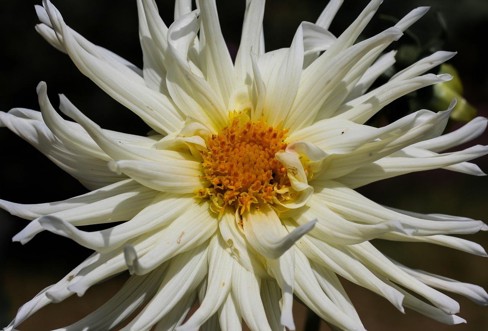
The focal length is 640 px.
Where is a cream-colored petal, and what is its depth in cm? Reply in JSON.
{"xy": [379, 212], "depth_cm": 15.3}
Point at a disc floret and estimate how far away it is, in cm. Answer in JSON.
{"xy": [244, 164], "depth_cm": 16.5}
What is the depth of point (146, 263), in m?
0.139
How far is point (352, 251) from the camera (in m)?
0.156
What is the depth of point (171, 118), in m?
0.163
